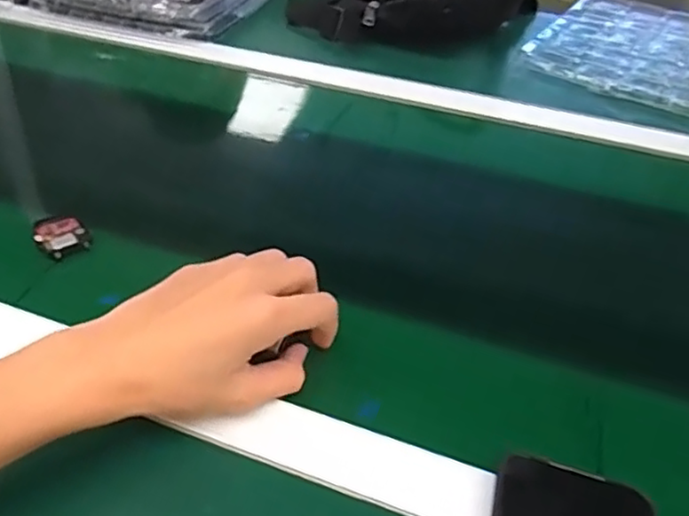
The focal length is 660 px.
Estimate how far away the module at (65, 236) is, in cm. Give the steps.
Endpoints: (32, 238), (91, 238)
True size ≈ 4.6 cm
Apparent size = 91 − 32 = 59 px
Distance from the camera = focal length × true size / apparent size = 660 × 4.6 / 59 = 51.5 cm
